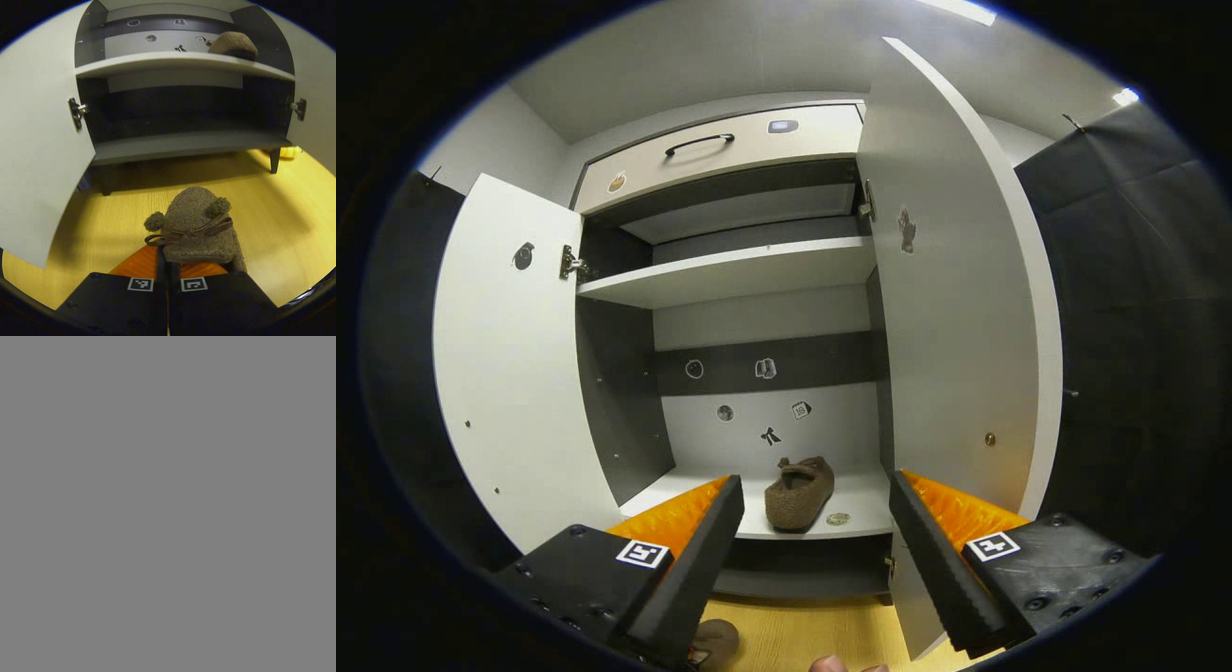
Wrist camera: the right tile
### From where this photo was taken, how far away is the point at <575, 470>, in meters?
Around 0.333m.

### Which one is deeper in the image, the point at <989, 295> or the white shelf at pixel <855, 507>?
The white shelf at pixel <855, 507>.

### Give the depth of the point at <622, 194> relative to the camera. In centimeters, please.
Around 40.1cm.

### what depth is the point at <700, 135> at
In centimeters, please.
Around 39.3cm.

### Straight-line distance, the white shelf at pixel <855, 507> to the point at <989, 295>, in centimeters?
Around 46.2cm.

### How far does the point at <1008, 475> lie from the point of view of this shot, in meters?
Around 0.098m.

